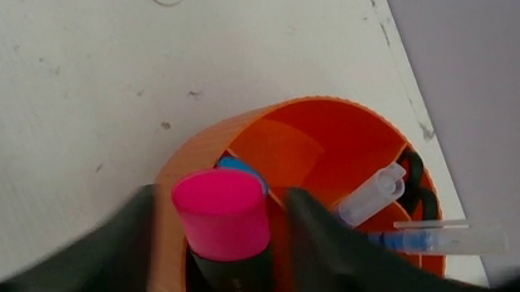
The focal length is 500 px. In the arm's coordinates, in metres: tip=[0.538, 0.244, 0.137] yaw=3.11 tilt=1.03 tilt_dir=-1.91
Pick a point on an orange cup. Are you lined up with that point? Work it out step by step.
Orange cup: at (303, 132)
Spot straight below the gripper: (188, 197)
Error right in the image ≈ 0.111 m
Error up in the image ≈ 0.035 m
Image right, in the arm's axes = (cos(yaw), sin(yaw)) = (cos(3.11), sin(3.11)) = (-1.000, 0.032)
Image up, in the arm's axes = (-sin(yaw), cos(yaw)) = (-0.032, -1.000)
Move = error right * image right + error up * image up = 0.111 * (-1.000, 0.032) + 0.035 * (-0.032, -1.000) = (-0.112, -0.031) m
Goal = tip + move = (0.538, 0.244) + (-0.112, -0.031) = (0.426, 0.213) m
Distance to move = sqrt((-0.112)^2 + (-0.031)^2) = 0.116 m
Lined up (within 0.02 m)? 0.116 >= 0.02, so no
